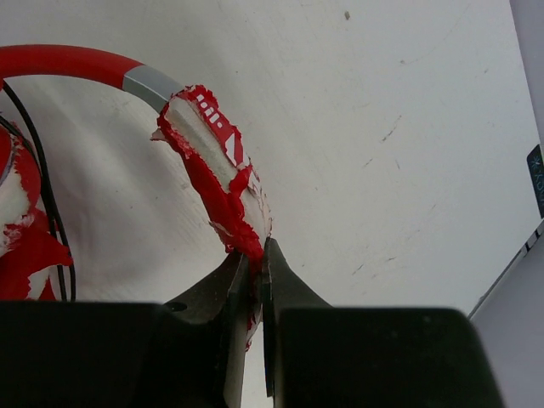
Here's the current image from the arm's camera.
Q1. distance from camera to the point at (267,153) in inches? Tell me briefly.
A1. The point at (267,153) sits 10.4 in from the camera.

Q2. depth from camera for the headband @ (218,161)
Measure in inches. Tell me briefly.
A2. The range from the camera to the headband @ (218,161) is 4.1 in.

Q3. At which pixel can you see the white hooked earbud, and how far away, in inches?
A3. I can't see the white hooked earbud here.

